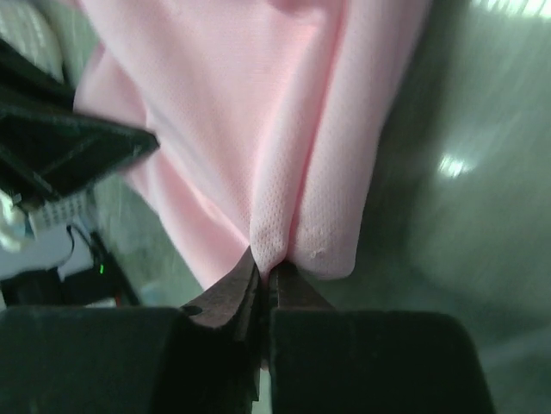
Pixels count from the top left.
For the log: distance between the spot at (x=39, y=290) and the spot at (x=197, y=235) (inches)? Roughly is fine. Answer: 16 inches
Pick the nearer of the spot at (x=338, y=317) and the spot at (x=197, y=235). Answer: the spot at (x=338, y=317)
What's the range from the camera to the spot at (x=508, y=321) (inches)? Roughly is fine. Answer: 4 inches
Is the spot at (x=39, y=290) in excess of 40 inches from the lens? Yes or no? Answer: no
From the camera's point of view, is the spot at (x=126, y=116) or the spot at (x=197, y=179) farther away? Answer: the spot at (x=126, y=116)
What's the camera's distance to the spot at (x=135, y=285) (inches)? Roughly is fine. Answer: 19 inches
What distance separates the spot at (x=126, y=116) from the spot at (x=197, y=179) (inches)? Roughly is fine. Answer: 3 inches
